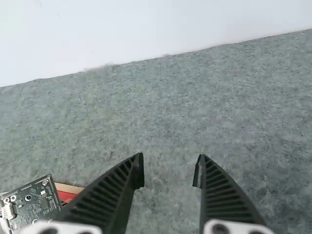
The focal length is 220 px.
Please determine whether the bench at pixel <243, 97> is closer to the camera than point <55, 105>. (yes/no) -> yes
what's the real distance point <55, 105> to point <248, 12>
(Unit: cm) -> Approximately 39.6 centimeters.
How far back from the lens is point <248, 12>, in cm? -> It's 39.3 centimeters away.
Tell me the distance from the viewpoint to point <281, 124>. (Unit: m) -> It's roughly 0.304 meters from the lens.
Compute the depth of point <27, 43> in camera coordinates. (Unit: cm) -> 42.7 centimeters from the camera.
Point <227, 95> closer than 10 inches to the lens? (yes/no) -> no
